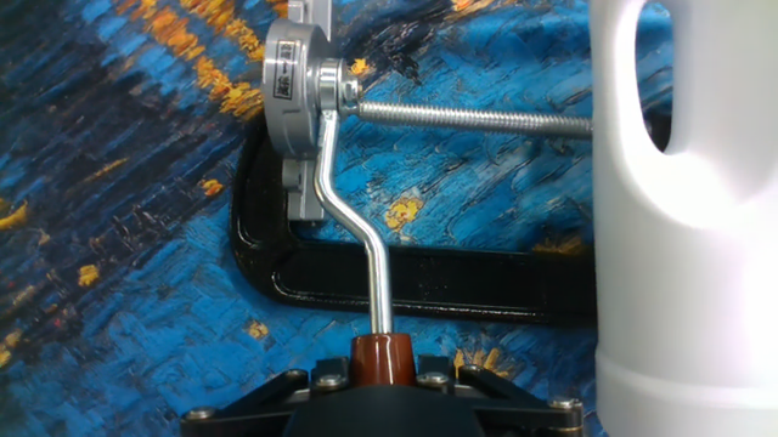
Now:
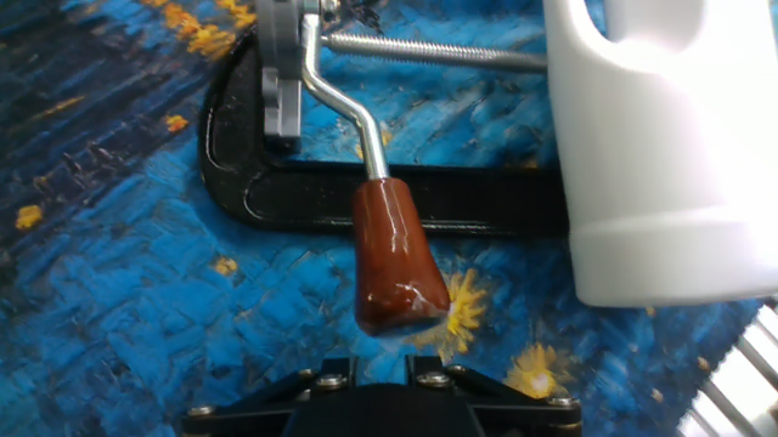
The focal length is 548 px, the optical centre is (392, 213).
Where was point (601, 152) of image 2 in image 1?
[631, 291]
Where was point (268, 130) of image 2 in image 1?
[290, 214]
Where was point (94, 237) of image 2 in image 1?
[143, 297]
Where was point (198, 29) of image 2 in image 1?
[230, 89]
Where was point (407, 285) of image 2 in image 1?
out of view
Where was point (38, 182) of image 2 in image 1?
[93, 243]
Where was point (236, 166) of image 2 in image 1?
[264, 241]
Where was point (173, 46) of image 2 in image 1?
[206, 107]
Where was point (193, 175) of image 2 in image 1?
[228, 241]
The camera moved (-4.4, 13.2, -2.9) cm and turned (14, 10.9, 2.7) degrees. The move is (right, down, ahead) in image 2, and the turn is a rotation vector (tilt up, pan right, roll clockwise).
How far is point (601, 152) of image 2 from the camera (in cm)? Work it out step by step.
Same point in image 1: (631, 291)
Lens distortion: small
Corrected for the turn = (631, 291) rotated by (-14, -10.9, -2.7) degrees = (532, 417)
Parallax in y = 417 − 152 = 265 px
Pixels from centre = 417 − 213 = 204 px
Depth = (focal length × move down − pixels from centre × move ahead) / parallax = (548 × 13.2 − 204 × (-2.9)) / 265 = (7233.6 − (-591.6)) / 265 = 7825.2 / 265 = 29.5 cm
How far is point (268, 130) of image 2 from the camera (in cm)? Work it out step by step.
Same point in image 1: (290, 214)
Lens distortion: small
Corrected for the turn = (290, 214) rotated by (-14, -10.9, -2.7) degrees = (174, 363)
Parallax in y = 363 − 130 = 233 px
Pixels from centre = 363 − 213 = 150 px
Depth = (focal length × move down − pixels from centre × move ahead) / parallax = (548 × 13.2 − 150 × (-2.9)) / 233 = (7233.6 − (-435)) / 233 = 7668.6 / 233 = 32.9 cm
